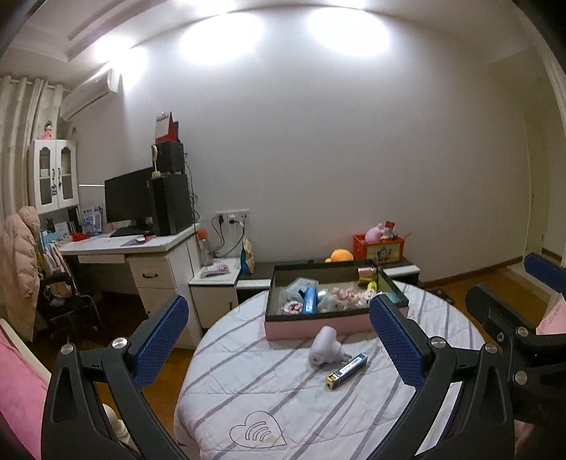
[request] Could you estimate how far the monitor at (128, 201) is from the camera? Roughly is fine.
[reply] about 1.32 metres
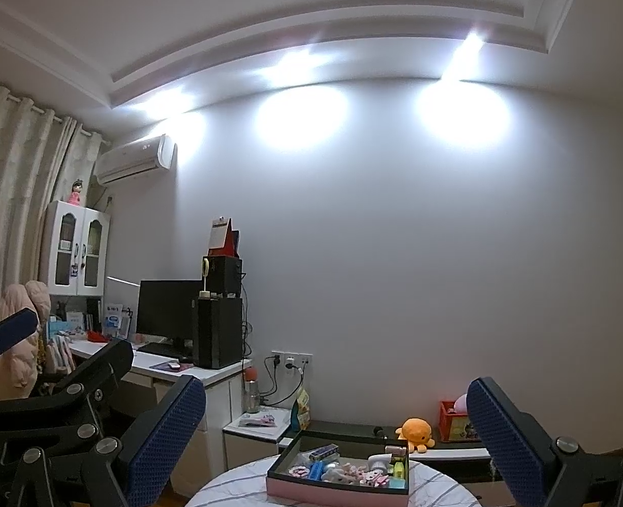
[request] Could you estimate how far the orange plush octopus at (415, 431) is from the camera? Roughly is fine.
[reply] about 1.20 metres
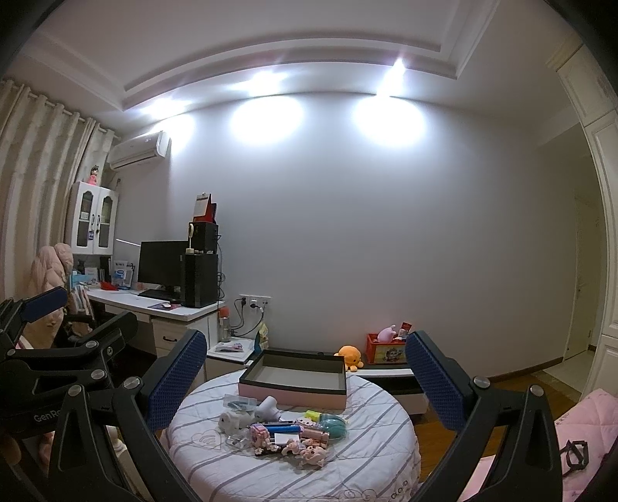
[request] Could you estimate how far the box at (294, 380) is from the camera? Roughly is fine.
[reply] about 0.66 metres
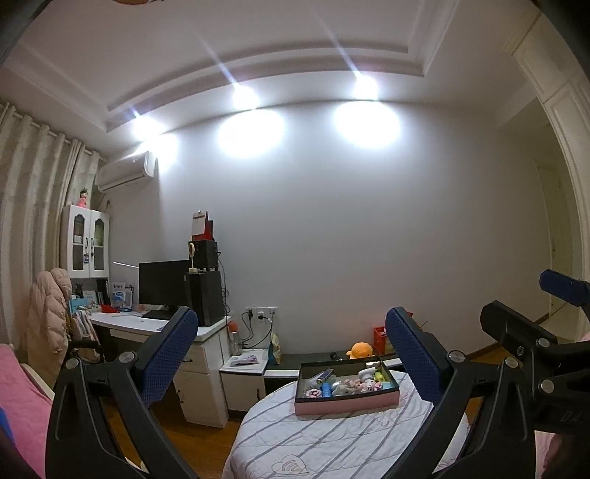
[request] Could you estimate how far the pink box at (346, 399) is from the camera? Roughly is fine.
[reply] about 0.46 metres
